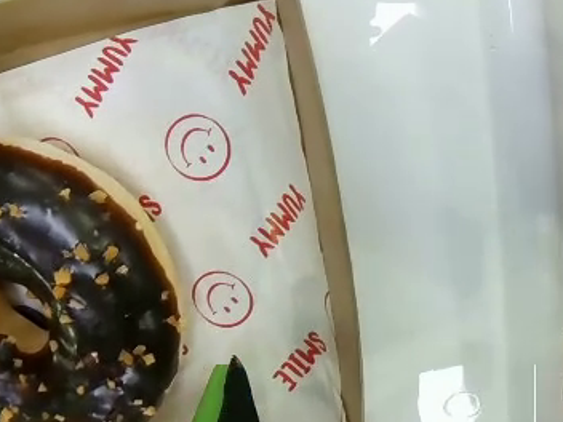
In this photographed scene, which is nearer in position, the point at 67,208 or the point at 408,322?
the point at 67,208

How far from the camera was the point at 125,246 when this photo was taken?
0.136 meters

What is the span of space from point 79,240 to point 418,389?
0.357 ft

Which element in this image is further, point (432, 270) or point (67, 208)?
point (432, 270)

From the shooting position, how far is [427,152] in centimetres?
14.3

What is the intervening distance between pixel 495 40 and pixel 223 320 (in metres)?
0.106

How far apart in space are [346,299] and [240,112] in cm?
5.6

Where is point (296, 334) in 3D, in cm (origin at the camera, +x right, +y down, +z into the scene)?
(0.4, 3.5, 16.4)

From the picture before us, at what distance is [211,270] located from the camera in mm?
159

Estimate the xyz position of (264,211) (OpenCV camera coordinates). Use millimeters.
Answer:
(-4, 0, 151)

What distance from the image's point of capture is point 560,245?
0.139 m

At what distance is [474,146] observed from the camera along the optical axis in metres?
0.141

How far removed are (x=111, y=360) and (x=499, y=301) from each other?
10.8 cm

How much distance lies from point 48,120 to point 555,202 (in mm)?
135

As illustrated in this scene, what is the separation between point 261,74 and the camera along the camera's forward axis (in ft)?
0.450

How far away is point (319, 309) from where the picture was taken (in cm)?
16.0

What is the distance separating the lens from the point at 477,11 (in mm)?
128

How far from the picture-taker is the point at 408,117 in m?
0.140

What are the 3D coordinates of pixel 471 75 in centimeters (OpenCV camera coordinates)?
(4.6, -3.3, 13.4)

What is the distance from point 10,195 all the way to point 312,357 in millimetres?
94
